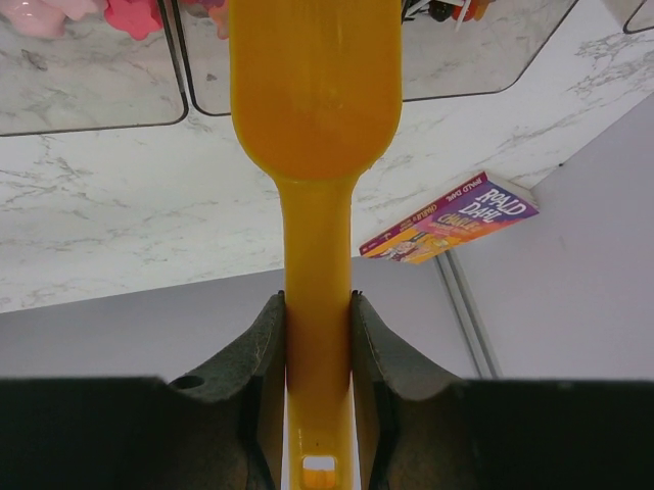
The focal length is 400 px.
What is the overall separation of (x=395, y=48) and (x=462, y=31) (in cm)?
17.1

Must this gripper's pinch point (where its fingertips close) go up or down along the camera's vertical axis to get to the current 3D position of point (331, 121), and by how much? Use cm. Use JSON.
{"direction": "up", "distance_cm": 5.3}

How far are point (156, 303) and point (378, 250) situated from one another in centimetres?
31.8

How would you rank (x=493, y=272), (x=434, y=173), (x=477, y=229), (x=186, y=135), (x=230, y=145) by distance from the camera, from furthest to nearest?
(x=493, y=272)
(x=477, y=229)
(x=434, y=173)
(x=230, y=145)
(x=186, y=135)

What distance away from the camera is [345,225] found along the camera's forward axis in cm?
11.7

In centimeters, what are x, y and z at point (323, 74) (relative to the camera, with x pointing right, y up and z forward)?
(0.0, 4.4, 10.2)

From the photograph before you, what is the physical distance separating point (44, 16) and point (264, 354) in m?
0.165

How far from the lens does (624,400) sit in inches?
1.28

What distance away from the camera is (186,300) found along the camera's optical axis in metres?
0.568

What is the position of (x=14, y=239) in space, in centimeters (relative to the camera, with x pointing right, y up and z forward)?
(-25.6, 0.5, 32.6)

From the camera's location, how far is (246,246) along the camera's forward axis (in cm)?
45.6

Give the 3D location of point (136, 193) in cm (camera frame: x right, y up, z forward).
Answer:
(-14.7, 4.1, 30.9)

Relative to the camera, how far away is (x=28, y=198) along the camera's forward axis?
282 mm

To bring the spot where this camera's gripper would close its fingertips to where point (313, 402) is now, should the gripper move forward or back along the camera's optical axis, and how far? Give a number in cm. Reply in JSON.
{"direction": "back", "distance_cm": 2.9}

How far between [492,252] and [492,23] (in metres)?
0.415

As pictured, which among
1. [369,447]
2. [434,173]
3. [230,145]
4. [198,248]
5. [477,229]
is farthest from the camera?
[477,229]

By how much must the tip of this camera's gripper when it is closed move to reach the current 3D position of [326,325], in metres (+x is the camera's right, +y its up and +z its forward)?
(0.002, -0.003, -0.031)

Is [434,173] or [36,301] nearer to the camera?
[434,173]

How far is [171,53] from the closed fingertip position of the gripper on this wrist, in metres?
0.154

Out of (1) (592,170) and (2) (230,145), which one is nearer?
(2) (230,145)

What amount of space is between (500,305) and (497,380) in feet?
2.021

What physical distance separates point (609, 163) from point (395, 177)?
8.98 inches

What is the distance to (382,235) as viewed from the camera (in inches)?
20.54

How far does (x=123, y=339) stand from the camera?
53.3cm

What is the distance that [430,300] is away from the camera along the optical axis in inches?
25.91

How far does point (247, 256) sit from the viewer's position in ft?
1.594

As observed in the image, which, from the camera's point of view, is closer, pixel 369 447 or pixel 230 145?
pixel 369 447
